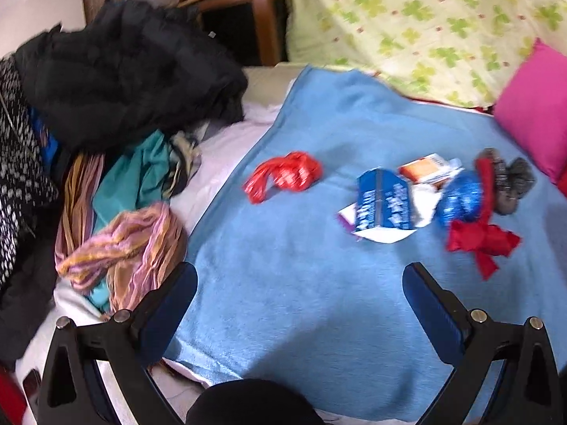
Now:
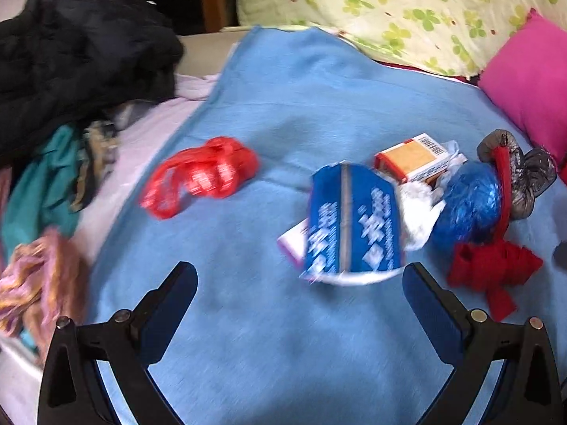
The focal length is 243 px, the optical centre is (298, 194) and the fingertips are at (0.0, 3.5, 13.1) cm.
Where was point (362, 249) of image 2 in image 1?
[388, 214]
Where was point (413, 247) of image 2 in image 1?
[421, 223]
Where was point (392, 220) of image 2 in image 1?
[408, 202]
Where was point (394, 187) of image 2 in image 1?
[409, 186]
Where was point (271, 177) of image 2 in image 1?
[330, 180]
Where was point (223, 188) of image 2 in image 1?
[301, 184]
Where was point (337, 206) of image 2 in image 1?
[374, 192]
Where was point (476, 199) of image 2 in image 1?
[464, 192]
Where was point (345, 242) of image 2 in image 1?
[379, 211]
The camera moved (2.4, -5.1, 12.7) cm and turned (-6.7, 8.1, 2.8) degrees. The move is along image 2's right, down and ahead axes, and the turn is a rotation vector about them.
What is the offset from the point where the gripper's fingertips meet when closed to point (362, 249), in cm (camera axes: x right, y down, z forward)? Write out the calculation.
In image 1: (388, 214)
Lens distortion: small
Corrected for the turn = (388, 214) rotated by (6.7, -8.1, -2.8) degrees = (351, 182)
Disparity in y = 182 - 249 = -67 px
Pixels from centre = 182 - 194 = -12 px
Depth = (focal length * move down - pixels from centre * move ahead) / disparity = (243 * (-5.1) - (-12) * 12.7) / (-67) = (-1239.3 - (-152.4)) / (-67) = -1086.9 / (-67) = 16.2 cm
Right of the camera ≈ 4.5 cm
Down from the camera ≈ 3.8 cm
Offset = (right, down, depth) - fingertips = (4.5, 3.8, 16.2) - (0.0, 3.5, 13.1) = (4.5, 0.3, 3.1) cm
If I closed now, would that point be between the fingertips? no
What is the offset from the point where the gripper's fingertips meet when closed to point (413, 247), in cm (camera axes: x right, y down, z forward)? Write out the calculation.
In image 1: (421, 223)
Lens distortion: large, but it mostly cancels out here
Corrected for the turn = (421, 223) rotated by (6.7, -8.1, -2.8) degrees = (380, 189)
Disparity in y = 189 - 247 = -58 px
Pixels from centre = 189 - 194 = -5 px
Depth = (focal length * move down - pixels from centre * move ahead) / disparity = (243 * (-5.1) - (-5) * 12.7) / (-58) = (-1239.3 - (-63.5)) / (-58) = -1175.8 / (-58) = 20.3 cm
Right of the camera ≈ 10.6 cm
Down from the camera ≈ 4.8 cm
Offset = (right, down, depth) - fingertips = (10.6, 4.8, 20.3) - (0.0, 3.5, 13.1) = (10.6, 1.3, 7.2) cm
If I closed now, would that point be between the fingertips? no
